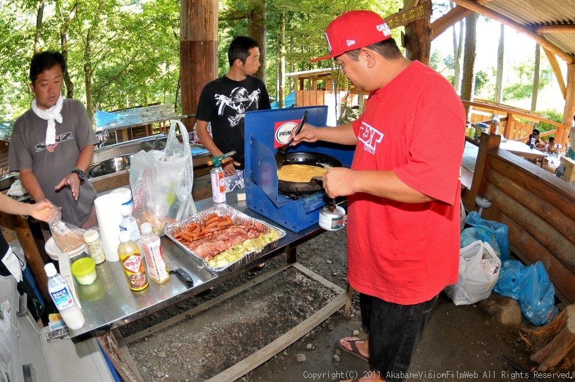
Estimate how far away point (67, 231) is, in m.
1.924
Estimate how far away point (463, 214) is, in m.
3.645
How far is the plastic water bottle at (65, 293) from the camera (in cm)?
139.7
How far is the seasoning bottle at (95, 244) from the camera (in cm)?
180.3
